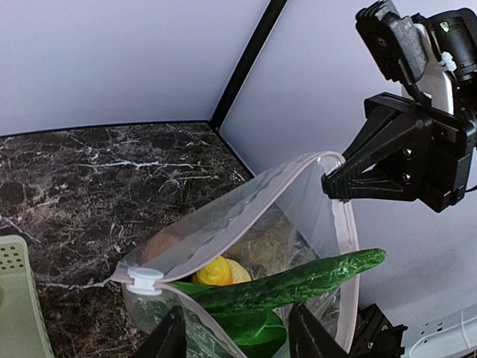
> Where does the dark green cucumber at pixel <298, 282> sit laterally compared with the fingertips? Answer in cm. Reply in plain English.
Something like 4.5 cm right.
